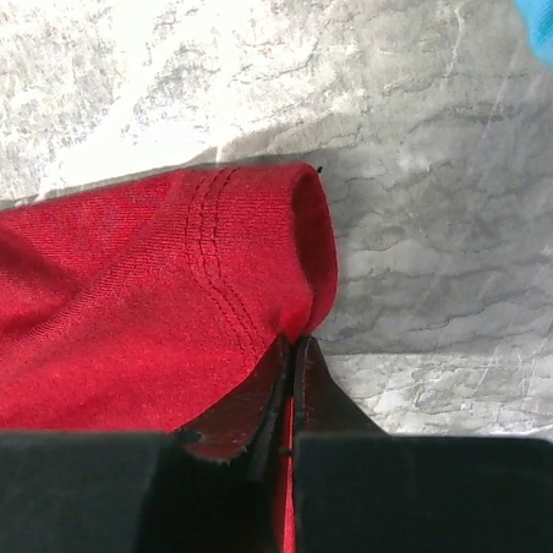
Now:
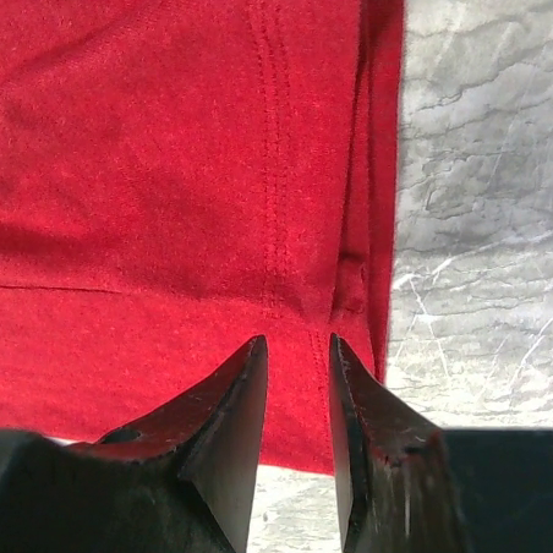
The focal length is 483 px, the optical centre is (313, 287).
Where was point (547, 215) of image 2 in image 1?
[534, 416]
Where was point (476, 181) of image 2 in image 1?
[464, 387]
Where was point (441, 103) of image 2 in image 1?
[429, 327]
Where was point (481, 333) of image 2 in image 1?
hidden
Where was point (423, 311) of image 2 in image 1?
hidden
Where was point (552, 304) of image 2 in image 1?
hidden
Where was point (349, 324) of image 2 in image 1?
hidden
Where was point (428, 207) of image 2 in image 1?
[418, 404]
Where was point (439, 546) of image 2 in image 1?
on the gripper
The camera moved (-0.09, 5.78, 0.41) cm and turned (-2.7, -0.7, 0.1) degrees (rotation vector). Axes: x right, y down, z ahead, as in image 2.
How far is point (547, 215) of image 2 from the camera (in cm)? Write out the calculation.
In image 1: (534, 416)
Lens distortion: small
With the camera's turn undone = (534, 416) rotated by (2.7, 0.7, -0.1) degrees = (539, 392)
Parallax in y = 392 - 215 = 177 px
Pixels from centre = 392 - 287 = 105 px
Depth = (focal length * move down - pixels from centre * move ahead) / parallax = (483 * 5.78 - 105 * 0.41) / 177 = (2791.74 - 43.05) / 177 = 2748.69 / 177 = 15.5 cm
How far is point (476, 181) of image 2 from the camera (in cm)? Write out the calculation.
In image 1: (464, 387)
Lens distortion: small
With the camera's turn undone = (464, 387) rotated by (2.7, 0.7, -0.1) degrees = (469, 364)
Parallax in y = 364 - 181 = 183 px
Pixels from centre = 364 - 287 = 77 px
Depth = (focal length * move down - pixels from centre * move ahead) / parallax = (483 * 5.78 - 77 * 0.41) / 183 = (2791.74 - 31.57) / 183 = 2760.17 / 183 = 15.1 cm
